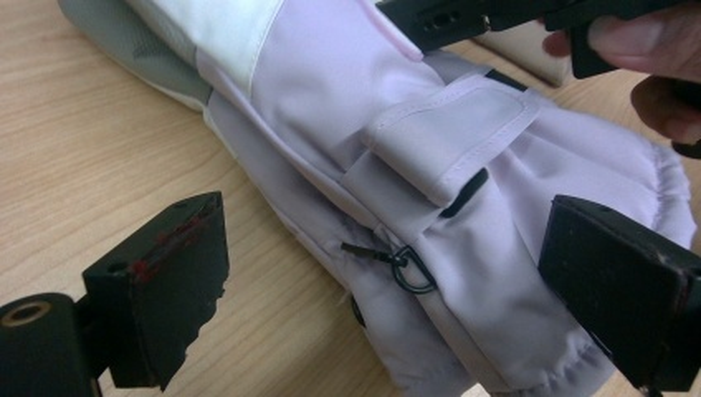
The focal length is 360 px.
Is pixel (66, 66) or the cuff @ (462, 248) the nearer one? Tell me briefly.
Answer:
Should be the cuff @ (462, 248).
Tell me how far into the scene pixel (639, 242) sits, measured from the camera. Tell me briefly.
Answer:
6.5 cm from the camera.
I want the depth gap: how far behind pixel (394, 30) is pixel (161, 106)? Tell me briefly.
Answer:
It's 4.3 cm farther away.
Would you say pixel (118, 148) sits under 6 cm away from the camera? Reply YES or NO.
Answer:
NO
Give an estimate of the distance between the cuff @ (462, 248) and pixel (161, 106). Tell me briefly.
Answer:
About 14.2 cm, straight-line.
